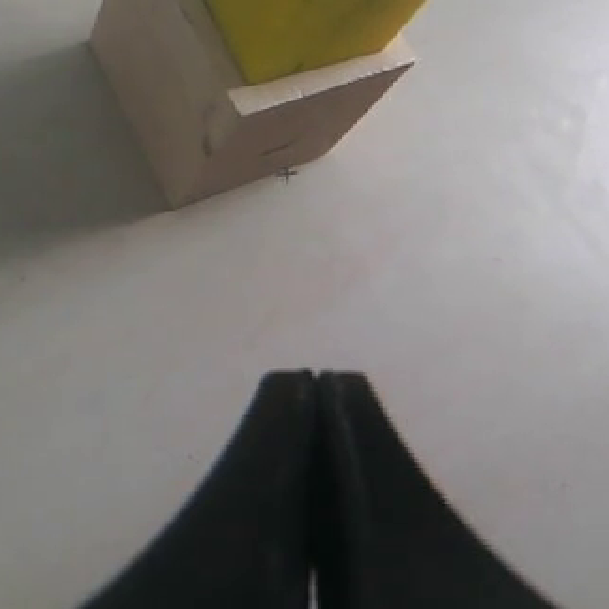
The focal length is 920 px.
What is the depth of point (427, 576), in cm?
7.3
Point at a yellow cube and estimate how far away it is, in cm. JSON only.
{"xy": [294, 6], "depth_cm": 27.2}
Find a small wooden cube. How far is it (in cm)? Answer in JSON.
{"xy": [215, 134], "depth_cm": 31.4}
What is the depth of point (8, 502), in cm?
30.0
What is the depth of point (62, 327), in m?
0.328
